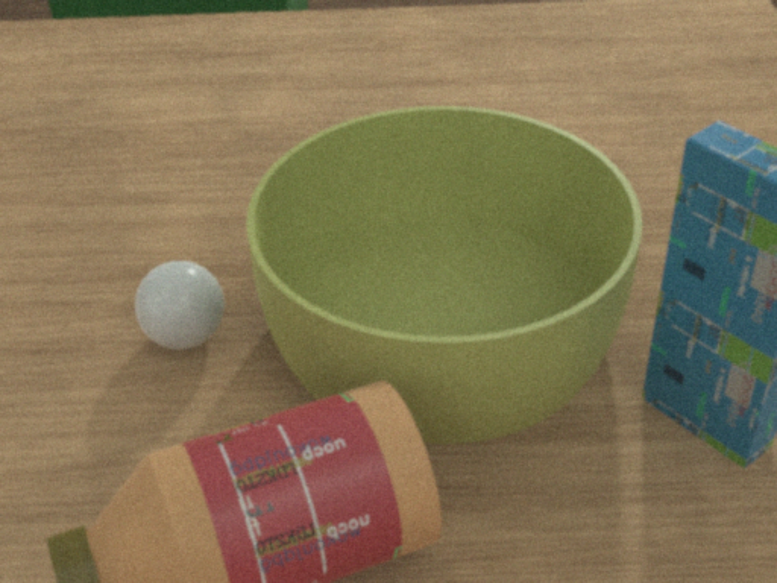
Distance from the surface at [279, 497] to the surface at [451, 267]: 19.8 centimetres
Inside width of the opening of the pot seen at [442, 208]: 16.0 centimetres
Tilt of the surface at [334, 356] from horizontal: 87 deg
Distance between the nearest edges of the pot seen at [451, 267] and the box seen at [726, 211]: 1.4 centimetres
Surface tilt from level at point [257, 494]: 29 deg
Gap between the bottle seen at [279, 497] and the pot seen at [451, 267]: 0.4 centimetres
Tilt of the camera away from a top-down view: 50 deg
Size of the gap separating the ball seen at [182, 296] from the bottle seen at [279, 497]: 8.5 centimetres
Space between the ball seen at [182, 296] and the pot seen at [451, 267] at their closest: 1.9 centimetres
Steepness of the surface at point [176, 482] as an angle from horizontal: 4 deg
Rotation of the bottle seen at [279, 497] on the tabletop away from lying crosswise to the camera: 23 deg
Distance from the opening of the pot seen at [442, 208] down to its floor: 6.0 centimetres
